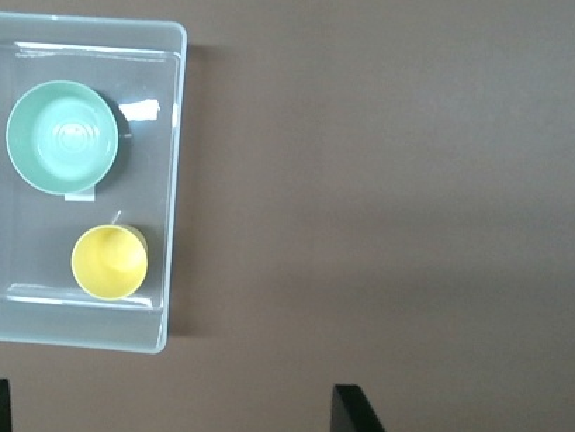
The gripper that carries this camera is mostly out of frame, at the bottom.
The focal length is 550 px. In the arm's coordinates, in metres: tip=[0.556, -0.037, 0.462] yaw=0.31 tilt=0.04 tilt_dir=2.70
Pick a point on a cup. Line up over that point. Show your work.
Cup: at (110, 259)
Where the gripper would land: (209, 236)
Gap right in the picture ≈ -0.105 m
Gap up in the picture ≈ -0.017 m
Picture right, in the arm's axes = (cos(yaw), sin(yaw)) = (cos(0.31), sin(0.31)) = (0.952, 0.305)
Picture up, in the arm's axes = (-sin(yaw), cos(yaw)) = (-0.305, 0.952)
Move = gap right × picture right + gap up × picture up = -0.105 × (0.952, 0.305) + (-0.017) × (-0.305, 0.952) = (-0.095, -0.048) m
Goal = tip + move = (0.556, -0.037) + (-0.095, -0.048) = (0.461, -0.085) m
Length of the move = √((-0.095)² + (-0.048)²) = 0.106 m
Lined up before moving (within 0.02 m)? 0.106 ≥ 0.02, so no
